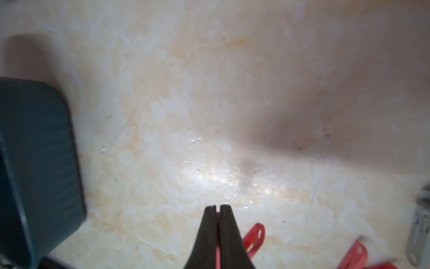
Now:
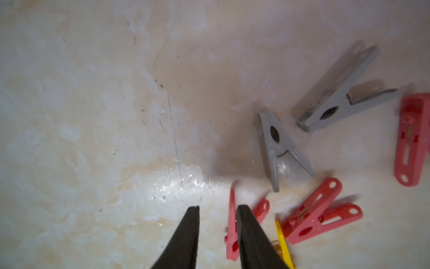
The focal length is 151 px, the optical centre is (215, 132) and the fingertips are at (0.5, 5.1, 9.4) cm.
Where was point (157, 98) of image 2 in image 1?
[318, 143]
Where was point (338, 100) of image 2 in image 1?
out of view
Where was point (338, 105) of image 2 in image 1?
out of view
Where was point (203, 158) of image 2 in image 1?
[340, 206]
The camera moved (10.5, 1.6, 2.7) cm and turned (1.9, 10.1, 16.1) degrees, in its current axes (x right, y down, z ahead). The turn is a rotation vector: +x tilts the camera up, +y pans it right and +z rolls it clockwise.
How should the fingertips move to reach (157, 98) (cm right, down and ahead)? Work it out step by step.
In image 1: (318, 143)
Lens distortion: small
With the camera's turn undone = (318, 143) rotated by (-1.9, -10.1, -16.1) degrees = (283, 124)
Disparity in x = 283 - 157 = 126 px
Pixels from centre = 283 - 215 = 68 px
Depth = (focal length * move right - pixels from centre * move ahead) / disparity = (151 * 10.5 - 68 * 2.7) / 126 = (1585.5 - 183.6) / 126 = 1401.9 / 126 = 11.1 cm
Right of the camera: about -4.4 cm
Down from the camera: about -2.4 cm
Offset = (right, down, depth) - fingertips = (-4.4, -2.4, 11.1) - (0.5, 5.1, 9.4) = (-4.9, -7.5, 1.7) cm
Is that point where the fingertips would close? no
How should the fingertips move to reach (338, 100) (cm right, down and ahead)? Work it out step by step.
In image 1: out of view, so can't triangulate
Depth by eye: about 9.3 cm
Right of the camera = (x - centre x) * depth / focal length = (338 - 215) * 9.3 / 151 = 7.6 cm
Down from the camera = (y - centre y) * depth / focal length = (100 - 132) * 9.3 / 151 = -2.0 cm
Offset = (right, down, depth) - fingertips = (7.6, -2.0, 9.3) - (0.5, 5.1, 9.4) = (7.1, -7.1, -0.1) cm
Is that point where the fingertips would close? no
